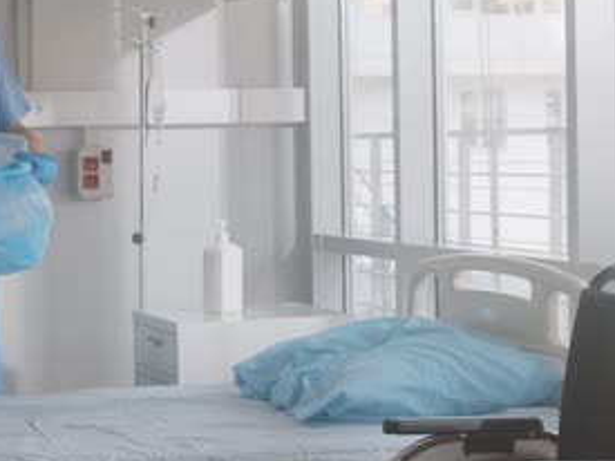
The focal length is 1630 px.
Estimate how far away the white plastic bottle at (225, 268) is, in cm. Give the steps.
Edge pixels: (223, 219), (223, 318)
True span ~ 27.8 cm
Apparent span = 318 - 219 = 99 px
Depth = focal length * true span / apparent span = 1630 * 27.8 / 99 = 457.7 cm
